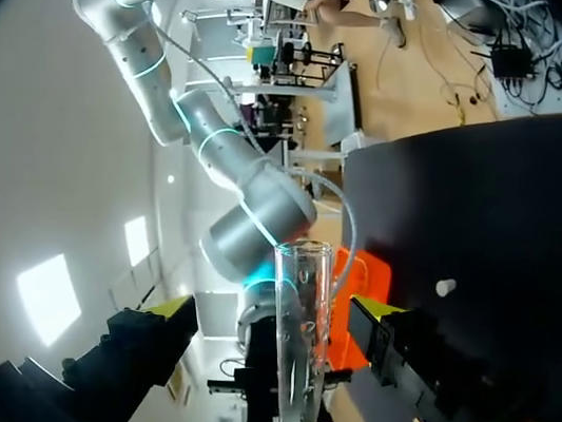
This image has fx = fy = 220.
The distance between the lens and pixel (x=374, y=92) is 155 centimetres.
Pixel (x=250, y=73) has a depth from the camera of 471 centimetres.
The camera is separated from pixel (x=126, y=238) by 235 centimetres.
